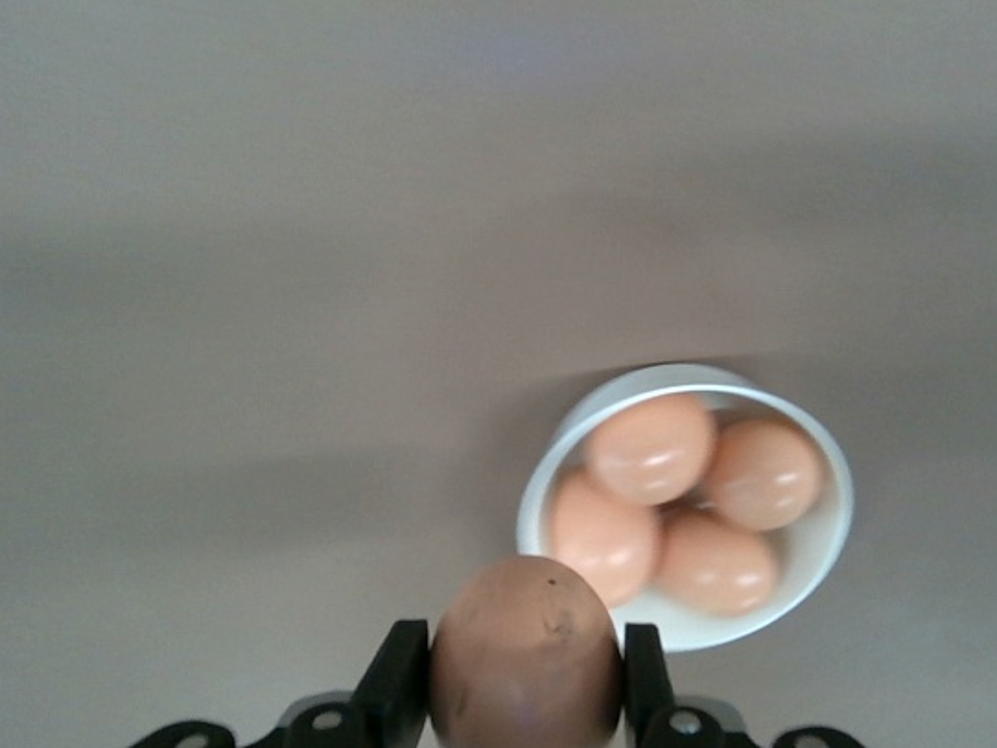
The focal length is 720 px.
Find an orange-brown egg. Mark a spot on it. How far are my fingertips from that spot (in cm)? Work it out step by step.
Where the fingertips would meet: at (528, 662), depth ≈ 16.4 cm
Orange-brown egg: at (721, 566), depth ≈ 27.0 cm
Forward = object depth − fingertip depth = 27.0 − 16.4 = 10.6 cm
Right of the fingertips ≈ 6.6 cm
Down from the fingertips ≈ 0.2 cm
Distance = √(forward² + right² + down²) = √(10.6² + 6.6² + 0.2²) = 12.5 cm
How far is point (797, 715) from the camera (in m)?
0.37
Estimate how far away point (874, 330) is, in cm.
27.6
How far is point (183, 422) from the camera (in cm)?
27.9
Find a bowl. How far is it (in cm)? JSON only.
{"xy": [811, 542], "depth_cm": 27.7}
